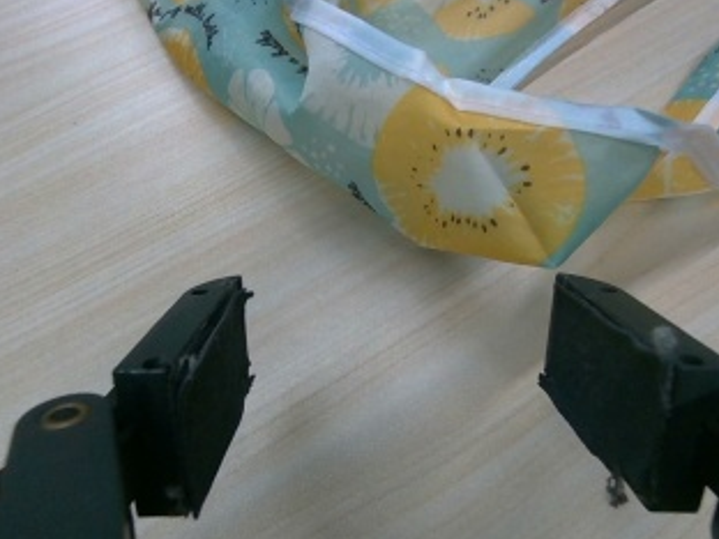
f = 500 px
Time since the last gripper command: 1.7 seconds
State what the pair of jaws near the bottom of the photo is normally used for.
They are used for gripping and holding objects.
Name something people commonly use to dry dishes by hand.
A tea towel
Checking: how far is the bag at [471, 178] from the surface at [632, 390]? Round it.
Around 5 cm.
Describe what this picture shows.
Two black gripper jaws are open over a pale wood-grain surface, with a teal fabric-like item printed with yellow and white kiwi slices and edged in white lying beyond them.
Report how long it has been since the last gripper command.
It has been 1.7 seconds since the last gripper command.
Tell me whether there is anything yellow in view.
Yes, there is.
